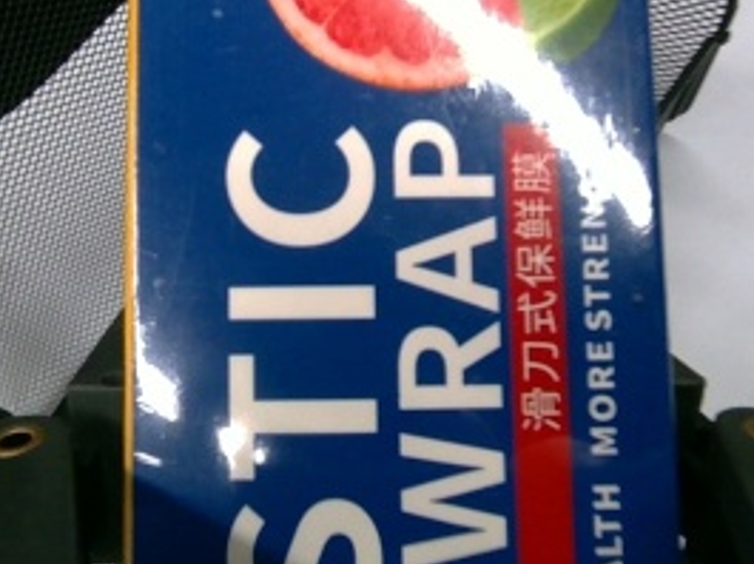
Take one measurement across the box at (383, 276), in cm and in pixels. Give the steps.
Physical span: about 5.9 cm
Edge pixels: (126, 276), (664, 276)
Span in pixels = 664 - 126 = 538 px
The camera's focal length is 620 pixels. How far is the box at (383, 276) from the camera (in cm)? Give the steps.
Depth = focal length * physical span / span in pixels = 620 * 5.9 / 538 = 6.8 cm
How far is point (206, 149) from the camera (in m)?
0.070
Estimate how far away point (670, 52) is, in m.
0.234
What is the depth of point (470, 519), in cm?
6.5
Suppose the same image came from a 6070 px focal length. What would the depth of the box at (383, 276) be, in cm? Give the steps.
Depth = focal length * physical span / span in pixels = 6070 * 5.9 / 538 = 66.6 cm
